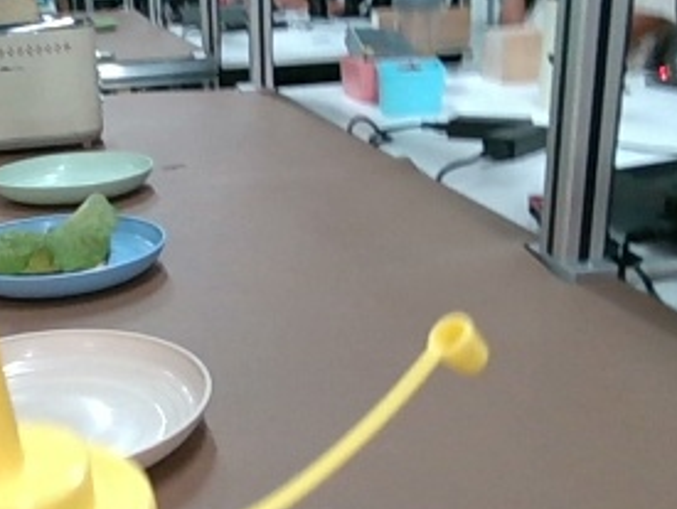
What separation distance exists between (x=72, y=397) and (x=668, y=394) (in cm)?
35.8

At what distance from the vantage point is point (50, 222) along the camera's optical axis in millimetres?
901

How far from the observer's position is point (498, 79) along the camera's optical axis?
6.413 ft

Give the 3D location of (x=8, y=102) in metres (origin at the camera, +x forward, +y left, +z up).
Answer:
(1.325, 0.472, 0.220)

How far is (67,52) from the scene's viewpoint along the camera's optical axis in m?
1.333

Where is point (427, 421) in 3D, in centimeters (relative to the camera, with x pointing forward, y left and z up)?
(56.3, -5.0, -9.7)

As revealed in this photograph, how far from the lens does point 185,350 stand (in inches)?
26.01

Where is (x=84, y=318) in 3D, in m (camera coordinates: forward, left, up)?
(0.718, 0.196, -0.049)

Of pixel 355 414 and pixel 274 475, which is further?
pixel 355 414

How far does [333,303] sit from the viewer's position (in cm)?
74.7

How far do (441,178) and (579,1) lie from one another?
0.416 m

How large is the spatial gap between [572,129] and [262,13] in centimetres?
122.1

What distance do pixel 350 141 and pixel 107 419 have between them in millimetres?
876

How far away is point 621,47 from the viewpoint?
784mm

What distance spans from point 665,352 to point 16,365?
427 millimetres

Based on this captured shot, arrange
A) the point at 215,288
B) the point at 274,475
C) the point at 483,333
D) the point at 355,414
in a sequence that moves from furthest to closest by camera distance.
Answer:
the point at 215,288, the point at 483,333, the point at 355,414, the point at 274,475

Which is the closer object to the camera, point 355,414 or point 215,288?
point 355,414

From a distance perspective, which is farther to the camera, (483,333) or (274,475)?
(483,333)

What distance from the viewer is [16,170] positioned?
44.95 inches

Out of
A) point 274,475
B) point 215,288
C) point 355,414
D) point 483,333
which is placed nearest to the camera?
point 274,475

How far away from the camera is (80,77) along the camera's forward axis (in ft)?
4.430

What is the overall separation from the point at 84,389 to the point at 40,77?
2.831 feet

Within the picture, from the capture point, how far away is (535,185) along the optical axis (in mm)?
1125
